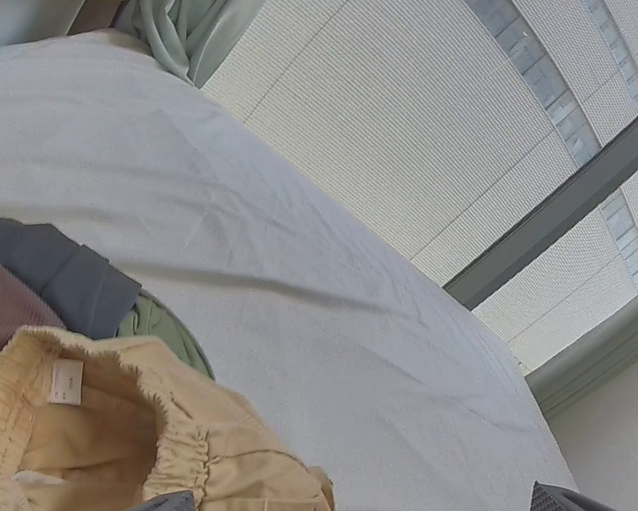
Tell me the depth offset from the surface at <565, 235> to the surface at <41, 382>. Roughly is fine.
Approximately -116 centimetres
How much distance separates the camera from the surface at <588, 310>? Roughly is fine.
Approximately 156 centimetres
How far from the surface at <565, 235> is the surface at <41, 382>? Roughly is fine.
Approximately 170 centimetres
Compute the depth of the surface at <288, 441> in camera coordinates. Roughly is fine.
Approximately 36 centimetres
